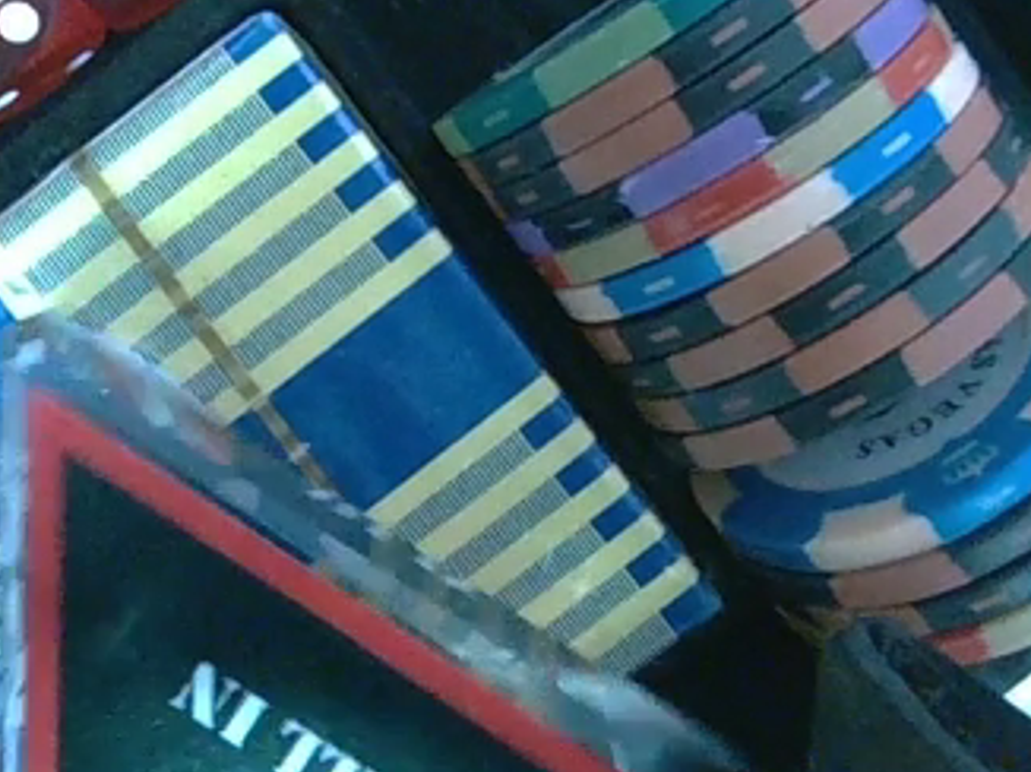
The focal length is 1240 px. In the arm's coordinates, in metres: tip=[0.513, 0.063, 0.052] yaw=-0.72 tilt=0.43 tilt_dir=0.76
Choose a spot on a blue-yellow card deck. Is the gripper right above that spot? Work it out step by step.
Blue-yellow card deck: pixel (238, 235)
Going straight down, the gripper lands at: (413, 653)
Gap right in the image ≈ -0.013 m
Gap up in the image ≈ 0.032 m
Image right, in the arm's axes = (cos(yaw), sin(yaw)) = (cos(-0.72), sin(-0.72)) = (0.752, -0.659)
Image up, in the arm's axes = (-sin(yaw), cos(yaw)) = (0.659, 0.752)
Move = gap right × image right + gap up × image up = -0.013 × (0.752, -0.659) + 0.032 × (0.659, 0.752) = (0.011, 0.033) m
Target = tip + move = (0.513, 0.063) + (0.011, 0.033) = (0.524, 0.096) m
Length of the move = √(0.011² + 0.033²) = 0.035 m
Lined up (within 0.02 m)? 0.035 ≥ 0.02, so no
